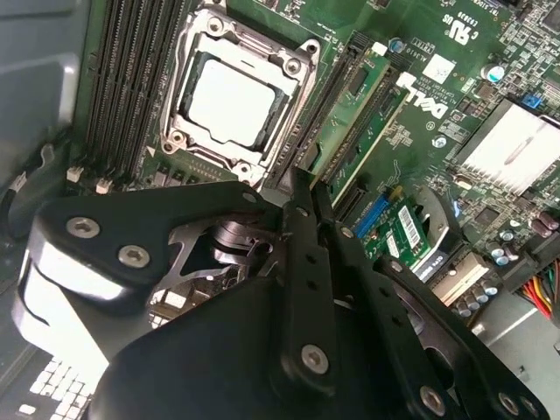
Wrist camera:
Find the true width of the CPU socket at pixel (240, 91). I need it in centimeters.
About 7.5 centimeters.
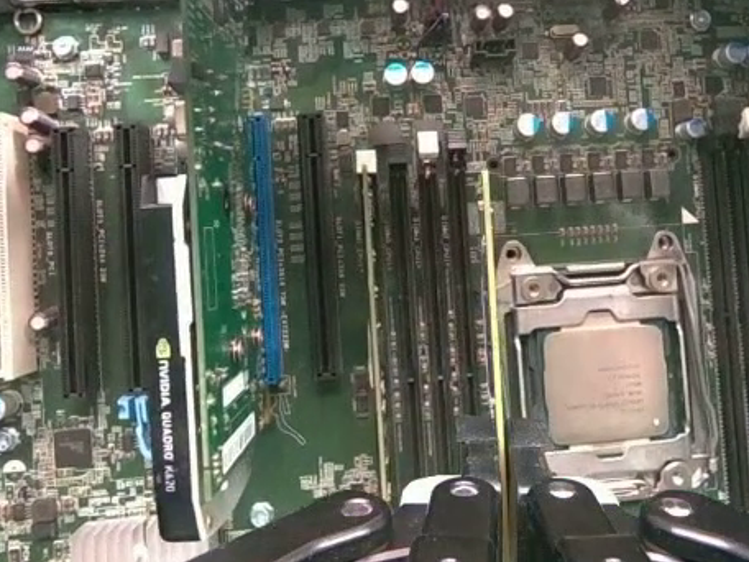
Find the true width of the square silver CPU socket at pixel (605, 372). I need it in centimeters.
About 4.3 centimeters.
